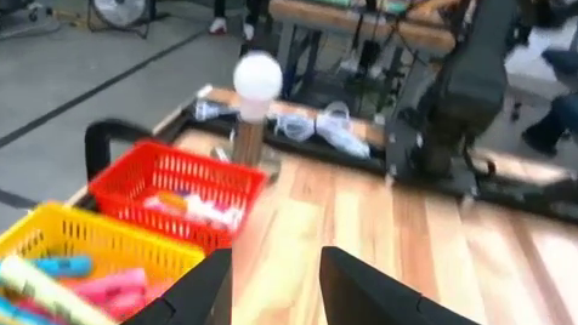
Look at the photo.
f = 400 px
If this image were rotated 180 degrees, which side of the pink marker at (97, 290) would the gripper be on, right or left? left
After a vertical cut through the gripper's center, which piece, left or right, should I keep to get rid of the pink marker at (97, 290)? right
